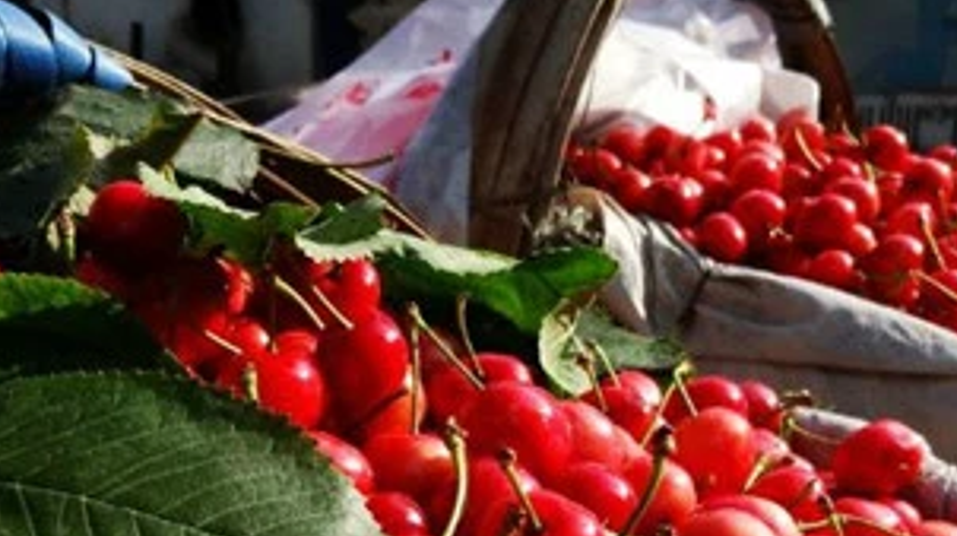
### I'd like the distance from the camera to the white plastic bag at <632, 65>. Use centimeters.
62.3

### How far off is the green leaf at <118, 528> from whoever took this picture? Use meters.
0.253

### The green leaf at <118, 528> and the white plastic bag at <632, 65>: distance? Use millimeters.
411

